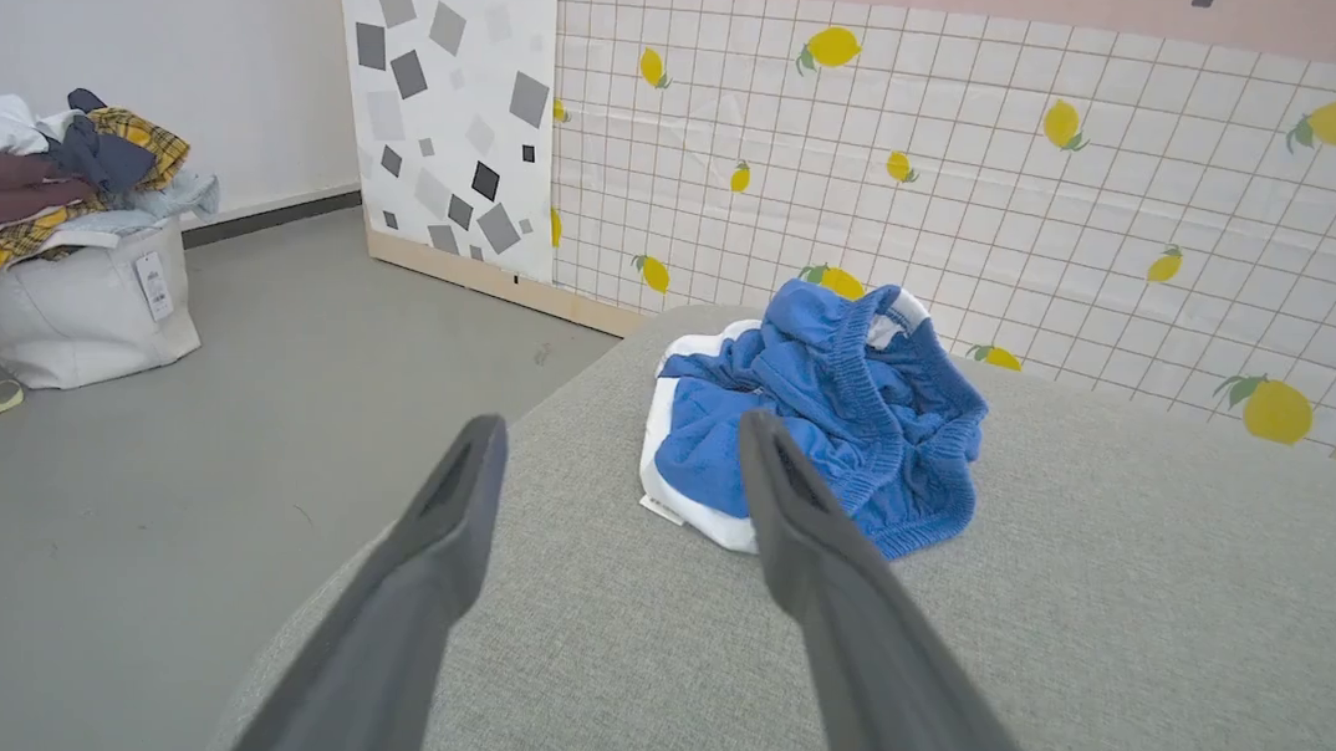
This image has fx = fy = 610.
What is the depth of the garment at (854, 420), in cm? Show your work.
Actual size ≈ 16.6 cm
Opposite edges: (649, 408), (982, 429)
Apparent size = √((982 - 649)² + (429 - 408)²) = 334 px
Distance = focal length · actual size / apparent size = 610 · 16.6 / 334 = 30.3 cm
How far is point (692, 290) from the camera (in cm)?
110.2
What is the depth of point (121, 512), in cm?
79.4
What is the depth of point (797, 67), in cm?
86.8
